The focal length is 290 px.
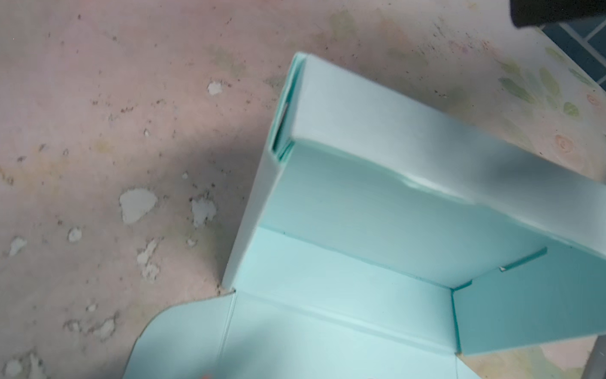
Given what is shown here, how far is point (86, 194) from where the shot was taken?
15.0cm

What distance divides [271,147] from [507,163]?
0.077 meters

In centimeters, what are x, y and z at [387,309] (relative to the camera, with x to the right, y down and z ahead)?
(5.2, 7.0, 17.3)

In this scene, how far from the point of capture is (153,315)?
5.16 inches

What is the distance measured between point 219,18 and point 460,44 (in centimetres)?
29.2

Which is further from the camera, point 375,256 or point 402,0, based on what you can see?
point 402,0

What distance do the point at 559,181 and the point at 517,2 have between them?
2.18 inches

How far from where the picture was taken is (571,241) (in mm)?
86

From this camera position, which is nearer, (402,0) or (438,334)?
(438,334)

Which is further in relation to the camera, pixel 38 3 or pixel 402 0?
pixel 402 0

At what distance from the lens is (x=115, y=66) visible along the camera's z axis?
19.9 centimetres

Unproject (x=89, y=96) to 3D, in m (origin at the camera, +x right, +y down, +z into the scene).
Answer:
(-0.133, -0.053, 0.180)

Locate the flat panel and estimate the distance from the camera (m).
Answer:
[331,326], 0.157 m

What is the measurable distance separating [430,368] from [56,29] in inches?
12.33

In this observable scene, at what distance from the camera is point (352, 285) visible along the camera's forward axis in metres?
0.174

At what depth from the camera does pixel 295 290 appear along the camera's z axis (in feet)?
0.527

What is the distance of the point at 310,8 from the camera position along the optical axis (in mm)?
315

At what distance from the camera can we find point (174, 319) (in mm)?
133
